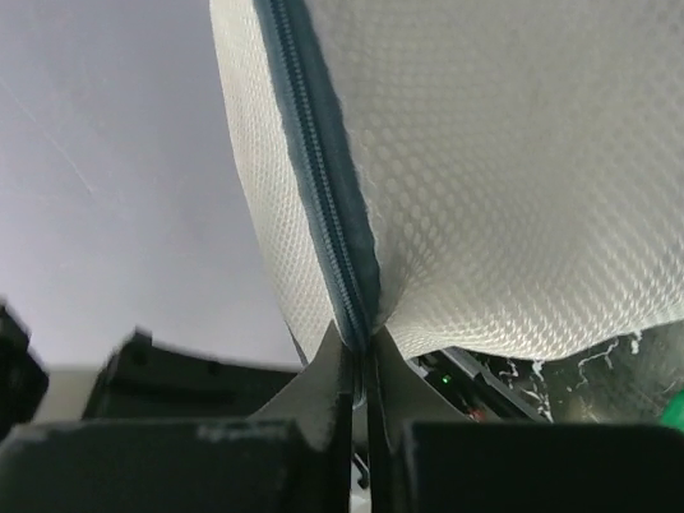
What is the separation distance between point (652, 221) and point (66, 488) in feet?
0.519

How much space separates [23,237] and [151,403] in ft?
1.418

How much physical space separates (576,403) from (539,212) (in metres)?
0.287

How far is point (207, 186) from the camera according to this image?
625 mm

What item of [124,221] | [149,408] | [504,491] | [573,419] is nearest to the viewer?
[504,491]

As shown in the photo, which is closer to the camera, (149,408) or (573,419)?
(149,408)

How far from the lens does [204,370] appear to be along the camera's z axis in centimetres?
22.4

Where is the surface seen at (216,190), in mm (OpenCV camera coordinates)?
(-157, -82, 634)

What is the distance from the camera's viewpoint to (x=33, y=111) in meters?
0.489

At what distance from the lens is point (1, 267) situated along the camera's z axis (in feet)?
1.802

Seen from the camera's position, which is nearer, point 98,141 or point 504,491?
point 504,491

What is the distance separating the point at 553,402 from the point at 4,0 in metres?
0.571

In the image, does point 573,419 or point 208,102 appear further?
point 208,102

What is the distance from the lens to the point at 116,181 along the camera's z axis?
564 mm

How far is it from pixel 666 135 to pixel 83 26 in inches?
19.88

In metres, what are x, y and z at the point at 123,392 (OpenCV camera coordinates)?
(-0.090, 0.056, 0.209)

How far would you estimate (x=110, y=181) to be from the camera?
1.841 ft

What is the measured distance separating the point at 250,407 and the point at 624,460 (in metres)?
0.200

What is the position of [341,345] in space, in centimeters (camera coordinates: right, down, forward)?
(0.0, 2.0, 11.5)

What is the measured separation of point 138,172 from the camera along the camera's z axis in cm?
57.2

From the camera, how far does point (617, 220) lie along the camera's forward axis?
143 millimetres

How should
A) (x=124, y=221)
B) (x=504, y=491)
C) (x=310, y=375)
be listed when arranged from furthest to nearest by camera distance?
(x=124, y=221)
(x=310, y=375)
(x=504, y=491)

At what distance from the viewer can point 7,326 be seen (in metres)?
0.199
